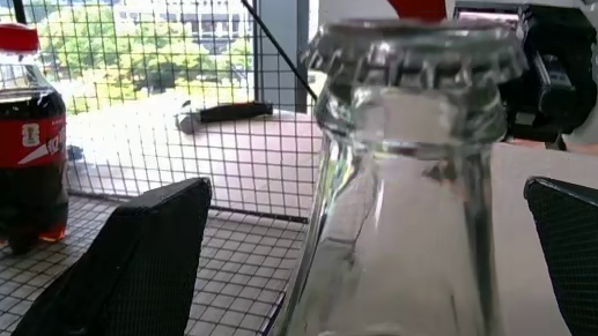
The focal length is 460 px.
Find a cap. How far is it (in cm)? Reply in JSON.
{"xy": [6, 36], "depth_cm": 29.7}
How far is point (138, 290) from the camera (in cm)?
6.4
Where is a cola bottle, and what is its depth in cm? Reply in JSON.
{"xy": [13, 113], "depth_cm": 28.8}
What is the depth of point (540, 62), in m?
0.177
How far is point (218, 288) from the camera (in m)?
0.280
